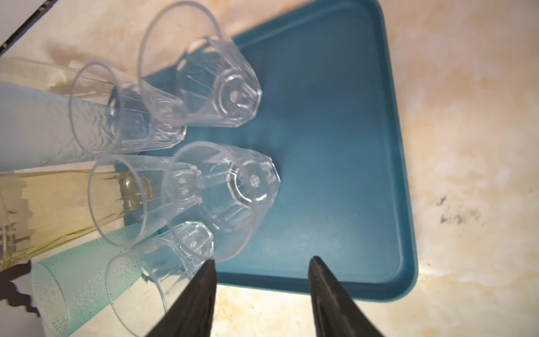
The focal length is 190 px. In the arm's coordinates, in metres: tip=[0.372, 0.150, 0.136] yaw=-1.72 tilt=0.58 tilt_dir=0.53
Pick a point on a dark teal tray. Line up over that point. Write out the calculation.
Dark teal tray: pixel (324, 125)
Going straight down, the gripper lands at: (306, 210)
Offset right in the picture ≈ 0.019 m
Offset up in the picture ≈ 0.085 m
Picture right, in the arm's axes = (cos(yaw), sin(yaw)) = (cos(-1.72), sin(-1.72)) = (-0.149, -0.989)
Picture up, in the arm's axes = (-sin(yaw), cos(yaw)) = (0.989, -0.149)
Move = offset right * picture right + offset up * picture up = 0.019 * (-0.149, -0.989) + 0.085 * (0.989, -0.149) = (0.081, -0.031) m
New position = tip + move = (0.372, 0.150) + (0.081, -0.031) = (0.453, 0.119) m
Distance to move = sqrt(0.081^2 + (-0.031)^2) = 0.087 m
Lined up to begin with (within 0.02 m)? 0.087 >= 0.02, so no
